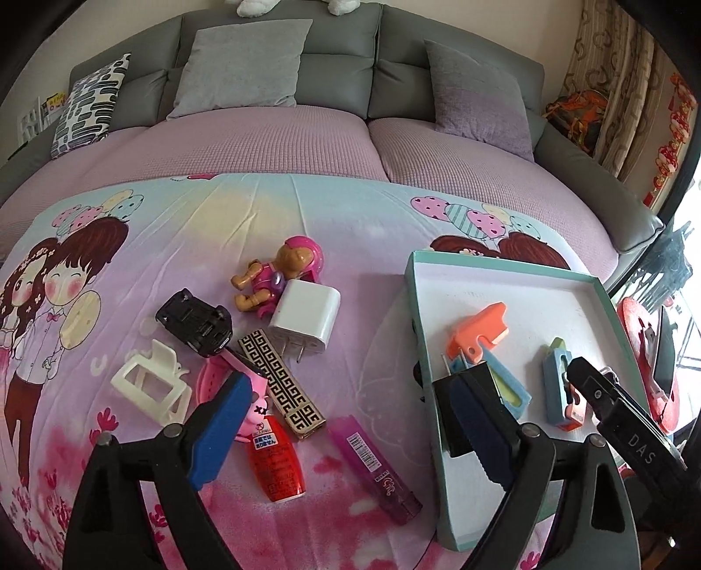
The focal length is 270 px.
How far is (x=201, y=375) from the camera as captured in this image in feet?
0.515

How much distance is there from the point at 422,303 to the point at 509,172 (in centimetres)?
54.5

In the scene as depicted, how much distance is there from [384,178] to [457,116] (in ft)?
1.472

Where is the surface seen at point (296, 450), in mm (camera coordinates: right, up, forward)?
(-33, -92, 148)

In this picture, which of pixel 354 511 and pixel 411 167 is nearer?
pixel 354 511

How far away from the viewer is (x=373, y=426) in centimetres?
16.4

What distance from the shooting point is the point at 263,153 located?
1.313ft

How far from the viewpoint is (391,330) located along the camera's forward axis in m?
0.211

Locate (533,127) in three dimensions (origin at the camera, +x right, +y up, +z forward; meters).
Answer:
(0.780, 0.738, 0.754)

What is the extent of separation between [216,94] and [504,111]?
2.958 ft

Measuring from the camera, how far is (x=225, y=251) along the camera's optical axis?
0.777 feet

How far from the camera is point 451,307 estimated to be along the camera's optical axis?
0.230 meters

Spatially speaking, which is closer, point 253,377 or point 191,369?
point 253,377

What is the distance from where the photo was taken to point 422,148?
0.510 meters

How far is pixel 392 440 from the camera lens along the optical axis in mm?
159

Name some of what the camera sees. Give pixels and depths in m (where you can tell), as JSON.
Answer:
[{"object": "teal-rimmed box lid", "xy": [412, 281], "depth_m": 0.217}, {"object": "black block", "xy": [449, 418]}, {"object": "blanket", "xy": [183, 228], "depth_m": 0.248}]

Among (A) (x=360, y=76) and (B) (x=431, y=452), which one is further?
(A) (x=360, y=76)

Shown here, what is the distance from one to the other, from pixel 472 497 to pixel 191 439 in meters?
0.176
